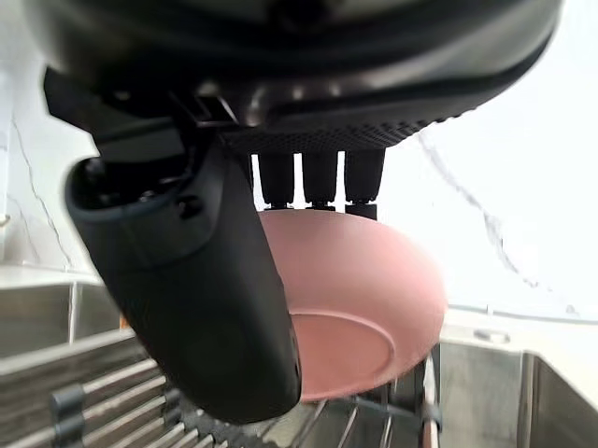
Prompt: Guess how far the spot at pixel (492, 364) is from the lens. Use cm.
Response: 22.1 cm

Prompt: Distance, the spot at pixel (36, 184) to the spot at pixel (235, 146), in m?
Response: 0.990 m

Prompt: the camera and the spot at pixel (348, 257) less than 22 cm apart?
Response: Yes

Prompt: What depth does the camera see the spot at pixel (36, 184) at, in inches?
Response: 29.9 in

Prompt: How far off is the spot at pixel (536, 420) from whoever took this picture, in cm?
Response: 18.0 cm

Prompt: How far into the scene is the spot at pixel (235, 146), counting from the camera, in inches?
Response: 2.9 in

